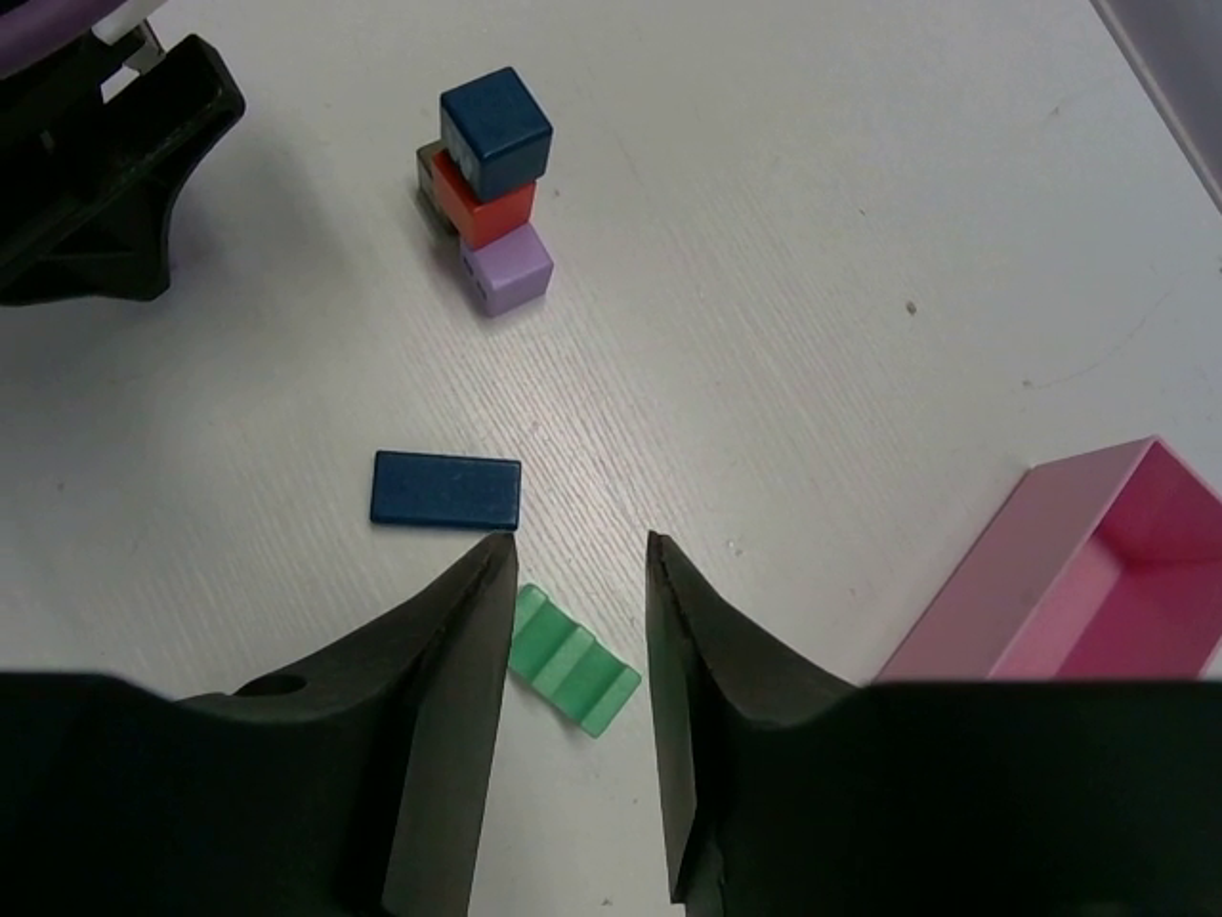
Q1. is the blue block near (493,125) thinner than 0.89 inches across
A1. nope

